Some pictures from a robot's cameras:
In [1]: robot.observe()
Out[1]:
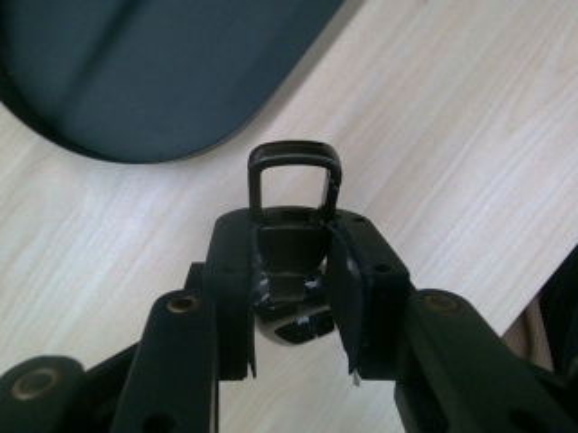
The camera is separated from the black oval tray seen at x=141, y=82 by 19 centimetres.
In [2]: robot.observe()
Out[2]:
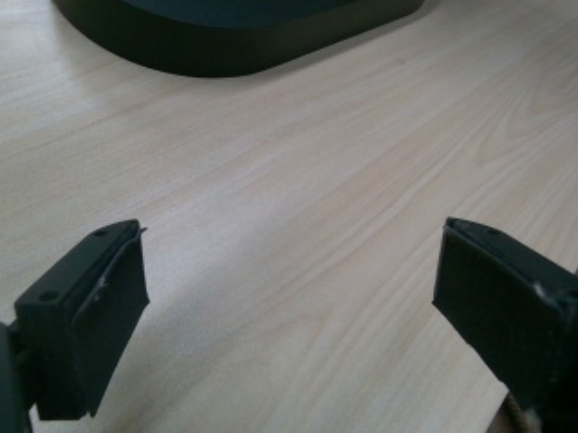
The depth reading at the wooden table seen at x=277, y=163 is 18 centimetres.
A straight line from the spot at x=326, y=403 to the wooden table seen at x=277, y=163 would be 10 centimetres long.
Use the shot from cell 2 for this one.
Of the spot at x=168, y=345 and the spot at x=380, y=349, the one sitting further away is the spot at x=380, y=349.
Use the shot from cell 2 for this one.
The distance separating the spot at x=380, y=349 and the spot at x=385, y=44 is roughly 20 centimetres.
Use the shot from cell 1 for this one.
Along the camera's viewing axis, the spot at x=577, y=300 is 28 centimetres out.
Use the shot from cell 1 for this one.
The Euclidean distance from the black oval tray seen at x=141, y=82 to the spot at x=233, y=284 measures 16 centimetres.
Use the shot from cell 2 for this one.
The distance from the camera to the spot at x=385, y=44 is 26 centimetres.
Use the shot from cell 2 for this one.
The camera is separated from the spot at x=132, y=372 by 12 centimetres.
